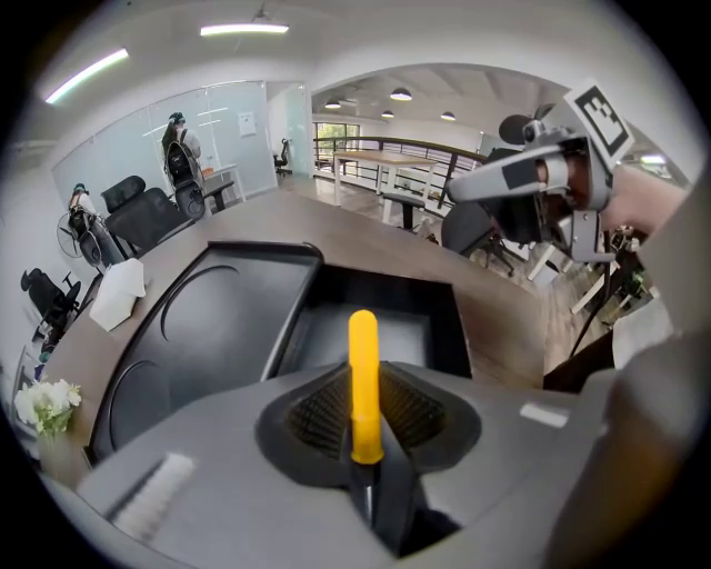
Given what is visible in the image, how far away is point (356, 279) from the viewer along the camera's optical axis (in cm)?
15.5

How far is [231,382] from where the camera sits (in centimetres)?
7.0

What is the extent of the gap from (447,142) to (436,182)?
130.5cm

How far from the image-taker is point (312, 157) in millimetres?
3514

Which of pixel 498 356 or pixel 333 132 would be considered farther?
pixel 333 132

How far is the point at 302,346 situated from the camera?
0.148 meters

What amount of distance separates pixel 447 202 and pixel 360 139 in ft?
6.838

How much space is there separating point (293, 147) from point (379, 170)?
2751 millimetres

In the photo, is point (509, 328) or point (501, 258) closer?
point (509, 328)

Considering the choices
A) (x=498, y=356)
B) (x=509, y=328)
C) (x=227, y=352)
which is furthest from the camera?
(x=509, y=328)

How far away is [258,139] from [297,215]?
12.913 ft

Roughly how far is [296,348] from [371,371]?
0.225ft

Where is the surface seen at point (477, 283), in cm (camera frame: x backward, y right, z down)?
(-22.7, 18.3, 0.1)

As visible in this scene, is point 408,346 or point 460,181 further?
point 408,346

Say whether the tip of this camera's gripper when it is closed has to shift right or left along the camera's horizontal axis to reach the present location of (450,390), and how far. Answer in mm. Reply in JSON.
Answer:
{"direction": "right", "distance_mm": 34}

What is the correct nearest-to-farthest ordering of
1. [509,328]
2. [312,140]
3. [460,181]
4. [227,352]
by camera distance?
[227,352] < [460,181] < [509,328] < [312,140]

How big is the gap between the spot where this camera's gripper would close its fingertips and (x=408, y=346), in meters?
0.060

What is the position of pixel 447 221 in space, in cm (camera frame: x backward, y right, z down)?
(-73.2, 42.9, -29.9)

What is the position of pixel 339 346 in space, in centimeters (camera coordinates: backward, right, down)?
(-15.1, -1.8, 5.9)

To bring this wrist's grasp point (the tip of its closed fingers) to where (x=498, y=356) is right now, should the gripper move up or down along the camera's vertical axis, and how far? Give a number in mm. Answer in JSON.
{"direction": "down", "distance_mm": 28}

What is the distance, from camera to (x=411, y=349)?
15.2cm

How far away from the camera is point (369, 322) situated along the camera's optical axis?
12.3 cm

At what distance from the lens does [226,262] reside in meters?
0.137

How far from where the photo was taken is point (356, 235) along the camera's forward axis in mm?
309

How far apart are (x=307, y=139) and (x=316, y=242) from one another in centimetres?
458.4

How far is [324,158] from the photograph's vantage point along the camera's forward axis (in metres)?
3.651

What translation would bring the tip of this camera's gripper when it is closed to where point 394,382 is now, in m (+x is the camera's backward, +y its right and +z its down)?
(0.009, 0.016, 0.013)
